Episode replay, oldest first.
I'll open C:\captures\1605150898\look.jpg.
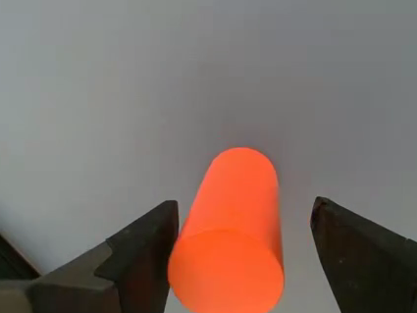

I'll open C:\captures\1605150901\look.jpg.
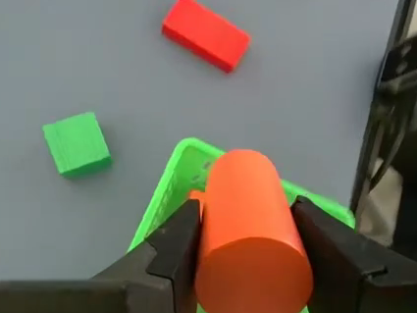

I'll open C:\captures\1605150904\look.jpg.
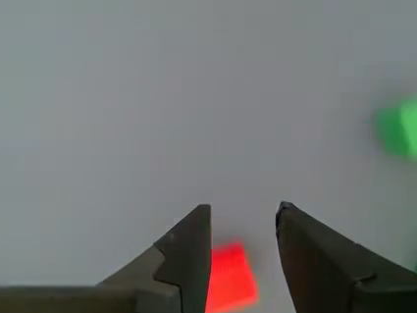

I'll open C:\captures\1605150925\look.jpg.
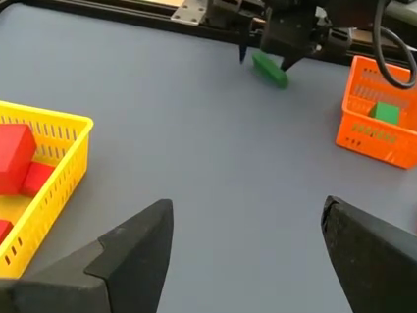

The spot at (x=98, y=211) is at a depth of 29.5 centimeters.
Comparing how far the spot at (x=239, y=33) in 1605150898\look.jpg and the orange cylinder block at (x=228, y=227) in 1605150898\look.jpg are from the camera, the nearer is the orange cylinder block at (x=228, y=227) in 1605150898\look.jpg.
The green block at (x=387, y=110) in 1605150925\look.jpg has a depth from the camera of 41.5 centimeters.
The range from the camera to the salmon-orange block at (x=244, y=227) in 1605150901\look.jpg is 8.2 centimeters.
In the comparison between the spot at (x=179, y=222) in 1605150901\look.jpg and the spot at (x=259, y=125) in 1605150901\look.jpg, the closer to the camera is the spot at (x=179, y=222) in 1605150901\look.jpg.
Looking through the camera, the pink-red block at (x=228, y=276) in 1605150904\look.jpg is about 21.6 centimeters away.
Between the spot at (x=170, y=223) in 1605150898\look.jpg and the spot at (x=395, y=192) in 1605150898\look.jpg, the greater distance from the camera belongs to the spot at (x=395, y=192) in 1605150898\look.jpg.
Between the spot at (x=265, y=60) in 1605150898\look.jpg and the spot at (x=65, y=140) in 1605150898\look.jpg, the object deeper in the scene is the spot at (x=65, y=140) in 1605150898\look.jpg.
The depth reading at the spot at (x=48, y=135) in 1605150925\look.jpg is 30.7 centimeters.
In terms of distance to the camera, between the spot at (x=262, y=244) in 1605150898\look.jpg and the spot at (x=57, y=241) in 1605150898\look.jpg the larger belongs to the spot at (x=57, y=241) in 1605150898\look.jpg.
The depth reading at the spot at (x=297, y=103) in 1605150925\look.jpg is 45.0 centimeters.
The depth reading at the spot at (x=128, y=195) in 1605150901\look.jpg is 22.8 centimeters.
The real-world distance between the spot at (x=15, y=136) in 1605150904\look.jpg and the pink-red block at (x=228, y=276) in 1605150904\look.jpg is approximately 17.9 centimeters.
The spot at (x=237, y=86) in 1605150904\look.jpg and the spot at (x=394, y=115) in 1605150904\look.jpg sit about 10.6 centimeters from each other.
